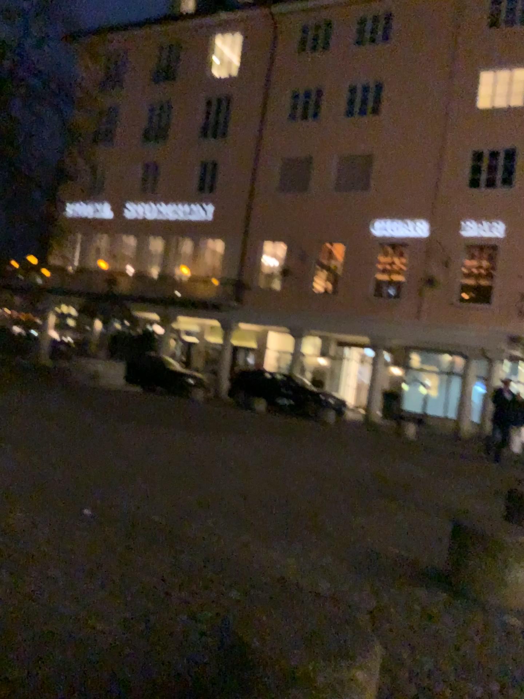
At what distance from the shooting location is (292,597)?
193 cm

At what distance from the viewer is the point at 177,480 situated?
4.89 metres

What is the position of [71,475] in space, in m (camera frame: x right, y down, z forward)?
(-1.47, 1.03, 4.51)

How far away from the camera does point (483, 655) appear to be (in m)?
2.58

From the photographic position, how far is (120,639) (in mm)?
2246

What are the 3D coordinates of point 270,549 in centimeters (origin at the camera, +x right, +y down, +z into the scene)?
(6, 125, 353)

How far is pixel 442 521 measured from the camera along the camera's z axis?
16.1 ft

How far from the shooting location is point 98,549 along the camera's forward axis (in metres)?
3.10

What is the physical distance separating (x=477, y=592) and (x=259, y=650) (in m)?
2.18

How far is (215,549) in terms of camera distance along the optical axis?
3.39 meters

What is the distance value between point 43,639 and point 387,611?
5.36 ft

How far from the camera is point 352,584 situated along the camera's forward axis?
3178mm

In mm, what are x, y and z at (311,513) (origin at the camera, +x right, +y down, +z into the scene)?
(389, 1331, 4539)

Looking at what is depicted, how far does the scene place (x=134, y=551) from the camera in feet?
10.3
